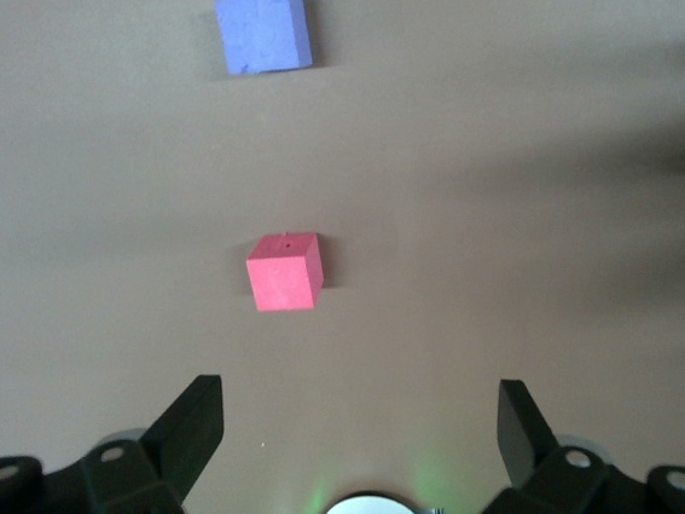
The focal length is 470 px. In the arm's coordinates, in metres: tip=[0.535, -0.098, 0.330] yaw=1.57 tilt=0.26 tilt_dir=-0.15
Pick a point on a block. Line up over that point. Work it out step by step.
Block: pixel (263, 33)
Spot straight below the gripper: (392, 177)
Offset right in the picture: about -0.101 m
Offset up in the picture: about 0.138 m
Picture right, in the arm's axes = (cos(yaw), sin(yaw)) = (cos(1.57), sin(1.57)) = (0.001, 1.000)
Picture up, in the arm's axes = (-sin(yaw), cos(yaw)) = (-1.000, 0.001)
Move = offset right * picture right + offset up * picture up = -0.101 * (0.001, 1.000) + 0.138 * (-1.000, 0.001) = (-0.138, -0.101) m
Target = tip + move = (0.535, -0.098) + (-0.138, -0.101) = (0.397, -0.199) m
Distance to move = sqrt((-0.138)^2 + (-0.101)^2) = 0.171 m
Lined up to begin with (within 0.02 m)? 0.171 >= 0.02, so no
